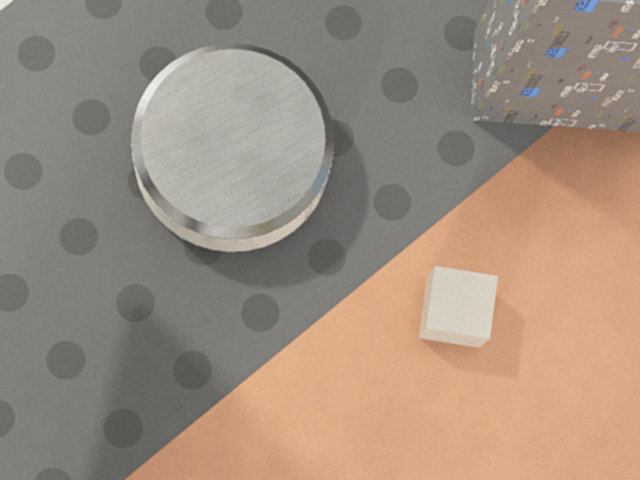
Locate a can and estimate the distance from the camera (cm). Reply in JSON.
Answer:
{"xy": [232, 147], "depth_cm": 66.9}

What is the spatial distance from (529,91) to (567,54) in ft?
0.163

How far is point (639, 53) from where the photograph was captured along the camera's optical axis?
0.616m

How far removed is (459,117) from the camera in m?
0.715

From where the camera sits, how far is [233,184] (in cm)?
66.6

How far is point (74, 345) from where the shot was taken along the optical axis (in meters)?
0.683

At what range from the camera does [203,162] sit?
0.667 metres

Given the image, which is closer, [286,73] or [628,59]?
[628,59]

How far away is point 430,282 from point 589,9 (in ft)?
0.509

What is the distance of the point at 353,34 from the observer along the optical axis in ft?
2.362

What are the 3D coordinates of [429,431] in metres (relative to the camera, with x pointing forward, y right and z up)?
(0.685, 0.047, -0.082)

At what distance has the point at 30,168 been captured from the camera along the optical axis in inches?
27.48

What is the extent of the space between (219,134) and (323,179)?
0.047 m

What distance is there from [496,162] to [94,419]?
0.683ft

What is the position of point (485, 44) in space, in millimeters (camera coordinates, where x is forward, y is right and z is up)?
(685, 71, 83)

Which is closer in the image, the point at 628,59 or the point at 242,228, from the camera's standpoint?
the point at 628,59

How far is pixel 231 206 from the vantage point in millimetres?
664
